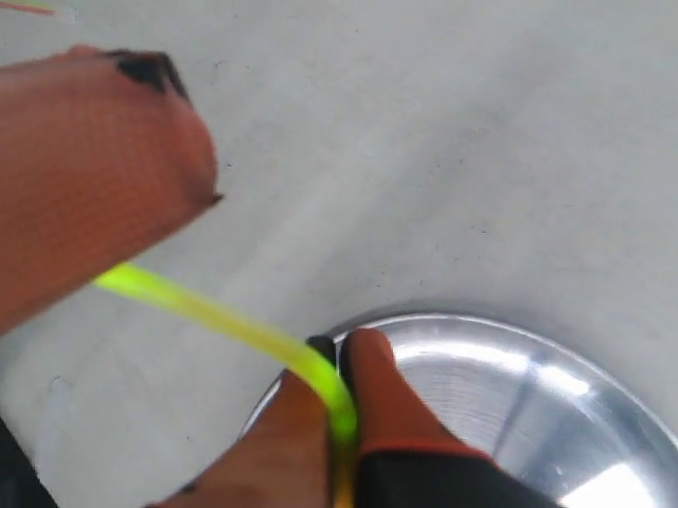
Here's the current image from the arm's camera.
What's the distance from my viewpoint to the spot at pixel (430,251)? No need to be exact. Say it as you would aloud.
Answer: Three hundred fourteen millimetres.
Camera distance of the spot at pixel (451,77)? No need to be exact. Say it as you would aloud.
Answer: Three hundred thirty-eight millimetres.
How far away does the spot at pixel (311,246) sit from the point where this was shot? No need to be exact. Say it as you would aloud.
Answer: Three hundred thirty-seven millimetres.
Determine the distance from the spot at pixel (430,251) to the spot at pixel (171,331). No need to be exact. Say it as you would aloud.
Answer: One hundred eighty millimetres.
